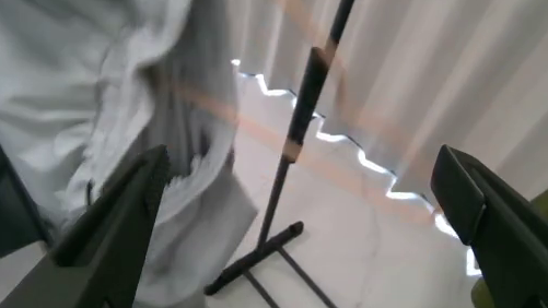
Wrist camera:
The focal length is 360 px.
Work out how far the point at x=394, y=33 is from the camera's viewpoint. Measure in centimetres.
128.3 centimetres, roughly.
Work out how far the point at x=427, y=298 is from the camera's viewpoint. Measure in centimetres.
116.5 centimetres, roughly.
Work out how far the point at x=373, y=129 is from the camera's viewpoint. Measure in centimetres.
149.2 centimetres, roughly.
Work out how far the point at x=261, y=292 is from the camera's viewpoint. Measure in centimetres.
107.6 centimetres, roughly.
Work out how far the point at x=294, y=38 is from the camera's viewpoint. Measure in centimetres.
161.4 centimetres, roughly.
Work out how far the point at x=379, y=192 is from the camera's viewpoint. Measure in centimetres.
145.7 centimetres, roughly.
